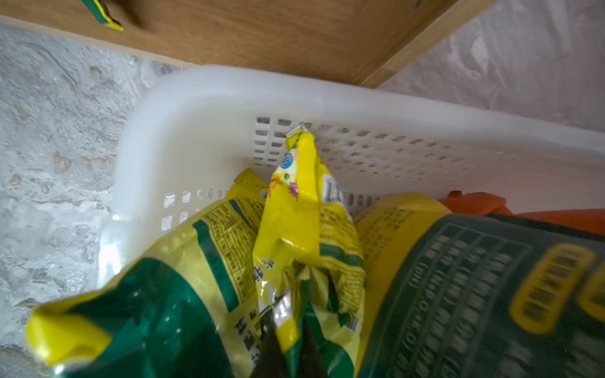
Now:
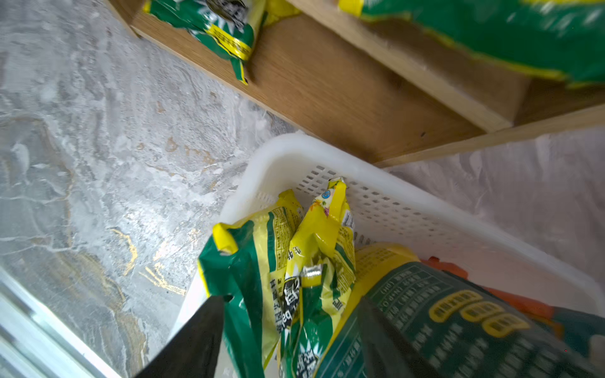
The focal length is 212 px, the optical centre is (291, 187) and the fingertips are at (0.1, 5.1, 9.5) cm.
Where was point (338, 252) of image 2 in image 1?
[328, 256]
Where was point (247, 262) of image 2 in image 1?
[182, 316]
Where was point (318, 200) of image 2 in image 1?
[278, 175]
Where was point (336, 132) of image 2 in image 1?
[287, 66]
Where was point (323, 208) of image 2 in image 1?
[287, 185]
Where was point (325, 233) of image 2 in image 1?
[298, 233]
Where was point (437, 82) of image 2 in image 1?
out of view
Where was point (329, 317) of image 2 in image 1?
[342, 351]
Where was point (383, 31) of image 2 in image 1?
out of view
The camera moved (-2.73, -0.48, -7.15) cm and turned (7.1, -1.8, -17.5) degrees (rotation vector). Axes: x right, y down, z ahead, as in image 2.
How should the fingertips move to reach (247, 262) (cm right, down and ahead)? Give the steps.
Match in image 1: (182, 316)
Lens distortion: small
Without the rotation = (182, 316) rotated by (-7.1, 1.8, 17.5) degrees = (143, 310)
Parallax in x = 143 − 247 = -104 px
Pixels from centre = 143 − 291 = -148 px
Depth = (focal length × move right − pixels from centre × move ahead) / parallax = (212 × (-2.73) − (-148) × (-7.15)) / (-104) = (-578.76 − 1058.2) / (-104) = -1636.96 / (-104) = 15.7 cm
Right of the camera ≈ -3.3 cm
Down from the camera ≈ 5.2 cm
Offset = (right, down, depth) − fingertips = (-3.3, 5.2, 15.7) − (0.1, 5.1, 9.5) = (-3.4, 0.1, 6.2) cm
If I closed now, would that point be between the fingertips? no
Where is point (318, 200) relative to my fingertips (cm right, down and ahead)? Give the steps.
Match in image 1: (278, 175)
Lens distortion: small
Without the rotation = (278, 175) rotated by (-7.1, 1.8, 17.5) degrees = (285, 199)
Parallax in x = 285 − 318 = -33 px
Pixels from centre = 285 − 291 = -6 px
Depth = (focal length × move right − pixels from centre × move ahead) / parallax = (212 × (-2.73) − (-6) × (-7.15)) / (-33) = (-578.76 − 42.9) / (-33) = -621.66 / (-33) = 18.8 cm
Right of the camera = (x − centre x) × depth / focal length = (318 − 291) × 18.8 / 212 = 2.4 cm
Down from the camera = (y − centre y) × depth / focal length = (200 − 187) × 18.8 / 212 = 1.2 cm
Offset = (right, down, depth) − fingertips = (2.4, 1.2, 18.8) − (0.1, 5.1, 9.5) = (2.3, -3.9, 9.3) cm
If I closed now, would that point be between the fingertips? no
